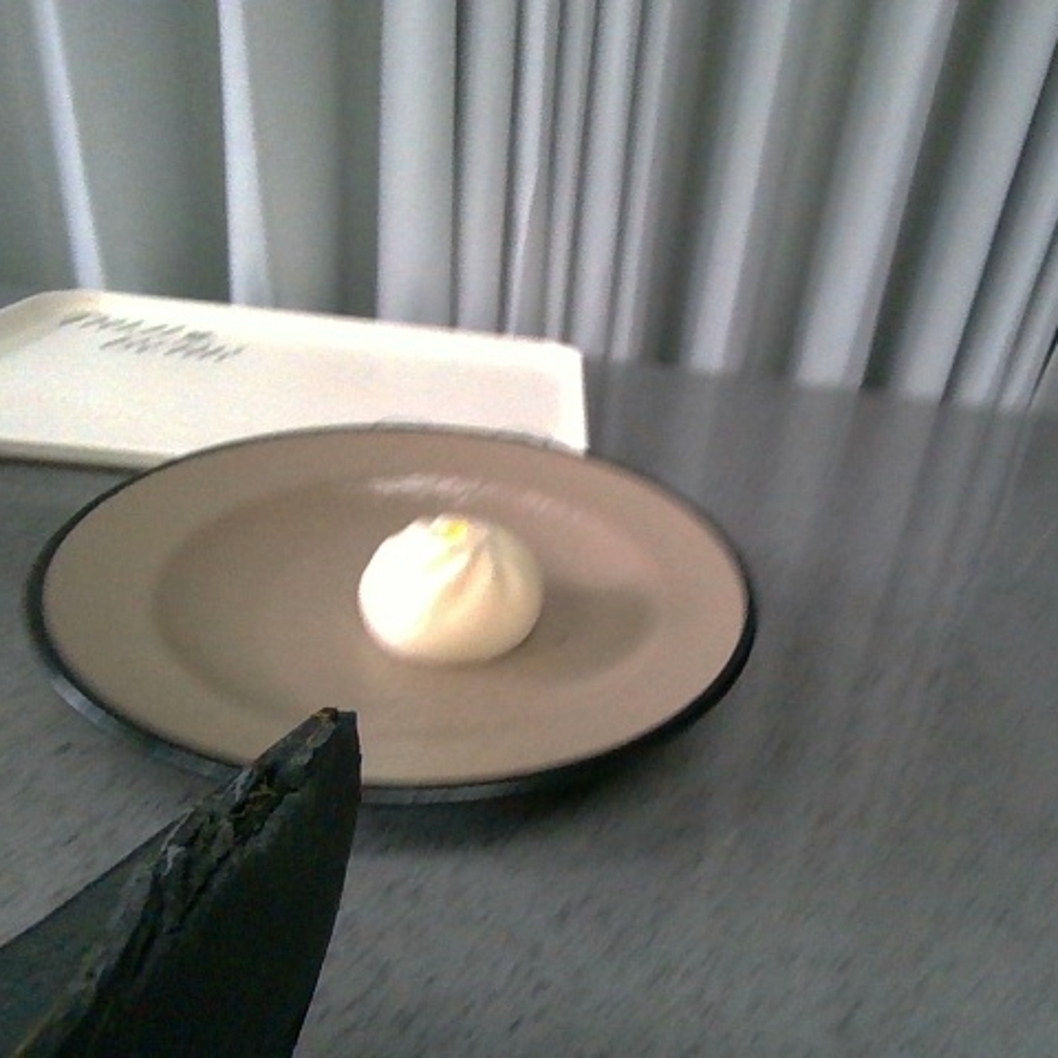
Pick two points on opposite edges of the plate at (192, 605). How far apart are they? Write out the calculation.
Physical size ~ 20.9 cm
Edge pixels: (31, 613), (752, 613)
Apparent size = 752 - 31 = 721 px
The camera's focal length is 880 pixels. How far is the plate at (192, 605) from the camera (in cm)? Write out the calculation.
Depth = focal length * physical size / apparent size = 880 * 20.9 / 721 = 25.5 cm
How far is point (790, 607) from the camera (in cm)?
39.9
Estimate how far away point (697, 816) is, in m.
0.27
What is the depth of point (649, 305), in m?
0.70
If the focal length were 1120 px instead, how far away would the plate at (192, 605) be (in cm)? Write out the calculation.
Depth = focal length * physical size / apparent size = 1120 * 20.9 / 721 = 32.5 cm
